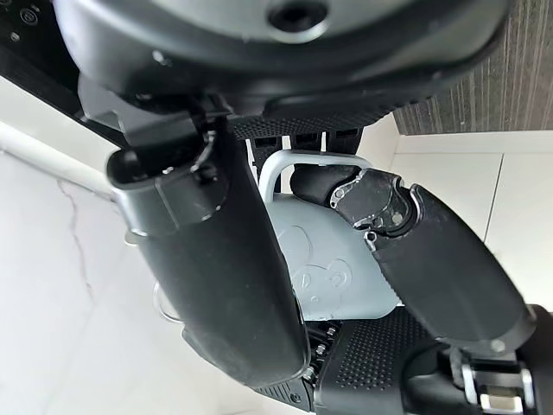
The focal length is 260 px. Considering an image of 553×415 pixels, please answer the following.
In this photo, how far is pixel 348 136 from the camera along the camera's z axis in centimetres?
10.2

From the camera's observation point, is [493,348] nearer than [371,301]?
Yes

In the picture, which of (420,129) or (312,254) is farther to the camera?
(420,129)

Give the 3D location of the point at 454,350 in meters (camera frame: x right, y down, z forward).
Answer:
(0.066, 0.050, 0.096)

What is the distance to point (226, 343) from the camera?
0.236 feet

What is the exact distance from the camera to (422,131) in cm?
105.0

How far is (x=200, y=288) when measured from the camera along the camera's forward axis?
66 mm

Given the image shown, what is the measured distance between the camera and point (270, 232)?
0.239 ft

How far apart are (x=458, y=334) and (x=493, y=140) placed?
1.060m

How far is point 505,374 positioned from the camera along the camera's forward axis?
0.086m

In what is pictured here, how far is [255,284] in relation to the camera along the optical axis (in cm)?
6.8

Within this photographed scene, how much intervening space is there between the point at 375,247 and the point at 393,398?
0.207 feet

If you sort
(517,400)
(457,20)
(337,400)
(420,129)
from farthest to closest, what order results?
(420,129) → (337,400) → (517,400) → (457,20)

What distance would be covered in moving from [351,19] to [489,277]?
0.086 m

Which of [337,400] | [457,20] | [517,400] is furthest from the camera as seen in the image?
[337,400]

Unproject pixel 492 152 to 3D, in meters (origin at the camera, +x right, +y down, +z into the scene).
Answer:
(0.711, -0.205, 0.853)

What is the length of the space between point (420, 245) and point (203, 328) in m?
0.073

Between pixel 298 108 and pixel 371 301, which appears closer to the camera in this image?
pixel 298 108

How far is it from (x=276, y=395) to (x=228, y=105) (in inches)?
4.92

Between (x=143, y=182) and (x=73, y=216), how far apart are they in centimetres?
84.9

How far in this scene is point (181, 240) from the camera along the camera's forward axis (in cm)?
6.1

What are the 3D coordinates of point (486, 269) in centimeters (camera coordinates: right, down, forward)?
(6.8, 1.7, 8.3)

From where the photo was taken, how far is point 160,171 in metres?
0.057
